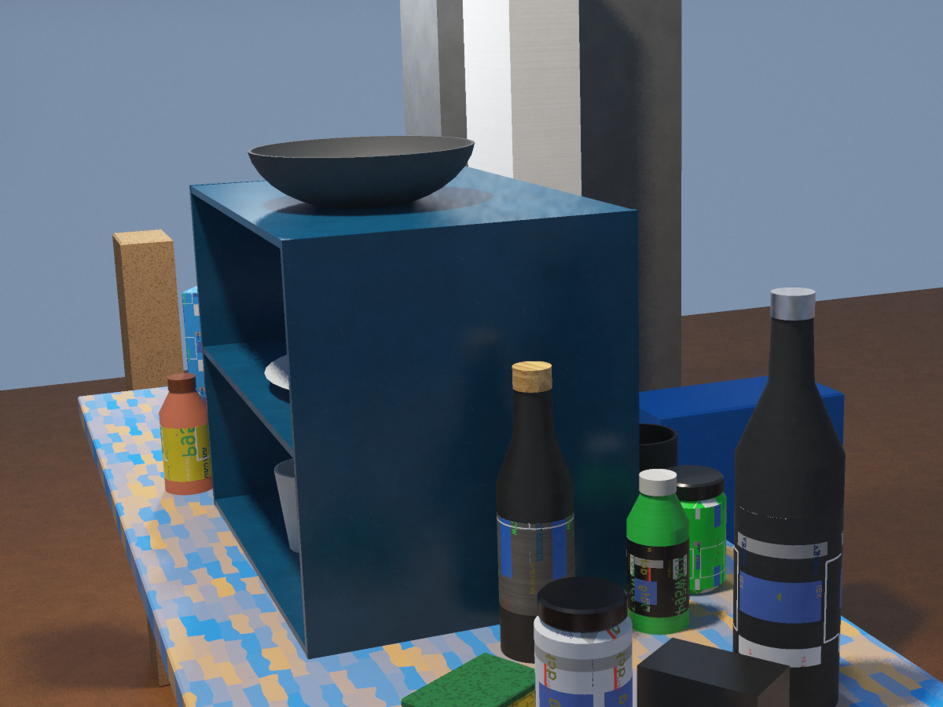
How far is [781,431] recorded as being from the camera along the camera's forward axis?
0.990 m

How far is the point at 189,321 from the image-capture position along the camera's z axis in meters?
1.577

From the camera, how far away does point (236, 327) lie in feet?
4.861

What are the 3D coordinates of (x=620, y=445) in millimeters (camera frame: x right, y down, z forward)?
(124, 77, 1204)

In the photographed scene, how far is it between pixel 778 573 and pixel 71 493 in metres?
3.602

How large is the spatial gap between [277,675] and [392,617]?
10.3 cm

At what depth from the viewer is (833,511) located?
39.35 inches

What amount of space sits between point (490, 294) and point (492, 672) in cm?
29.3

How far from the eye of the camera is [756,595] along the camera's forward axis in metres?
1.017

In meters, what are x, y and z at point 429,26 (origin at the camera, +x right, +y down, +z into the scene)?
(-0.081, -0.628, 2.781)

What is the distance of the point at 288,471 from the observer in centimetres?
137.5

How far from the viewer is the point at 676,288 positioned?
302.3 cm

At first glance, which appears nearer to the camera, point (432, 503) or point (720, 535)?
point (432, 503)

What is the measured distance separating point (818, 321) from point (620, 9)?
12.008 feet

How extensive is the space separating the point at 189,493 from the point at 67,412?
3.839m

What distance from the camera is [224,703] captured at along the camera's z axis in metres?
1.078

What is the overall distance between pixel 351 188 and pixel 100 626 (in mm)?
2427

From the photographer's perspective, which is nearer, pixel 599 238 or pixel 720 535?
pixel 599 238

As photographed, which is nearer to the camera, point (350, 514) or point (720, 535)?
point (350, 514)

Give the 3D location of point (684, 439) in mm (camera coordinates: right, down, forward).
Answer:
(371, 150, 2532)

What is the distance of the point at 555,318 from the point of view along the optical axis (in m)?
1.159
